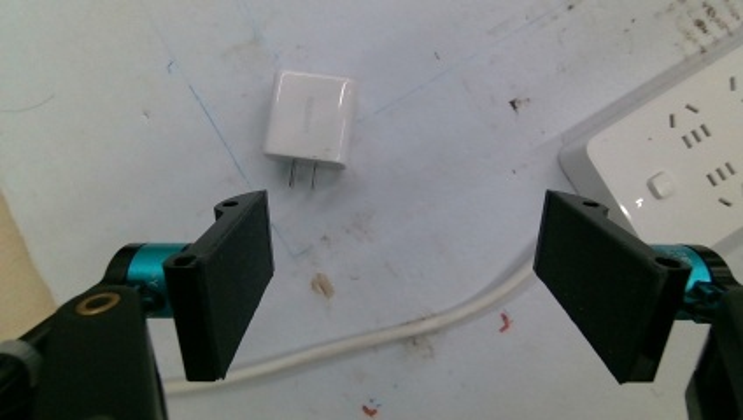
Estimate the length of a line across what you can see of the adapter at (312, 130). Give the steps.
Physical span ≈ 4.3 cm
Edges: (270, 123), (347, 136)
Span in the image = √((347 − 270)² + (136 − 123)²) = 78 px
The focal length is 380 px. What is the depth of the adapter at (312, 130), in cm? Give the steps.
Distance from the camera = focal length × physical span ÷ span in the image = 380 × 4.3 ÷ 78 = 20.9 cm
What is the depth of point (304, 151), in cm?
21.0
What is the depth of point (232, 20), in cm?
24.0
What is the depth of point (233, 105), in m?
0.24
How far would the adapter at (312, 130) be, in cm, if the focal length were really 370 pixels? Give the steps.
Distance from the camera = focal length × physical span ÷ span in the image = 370 × 4.3 ÷ 78 = 20.4 cm
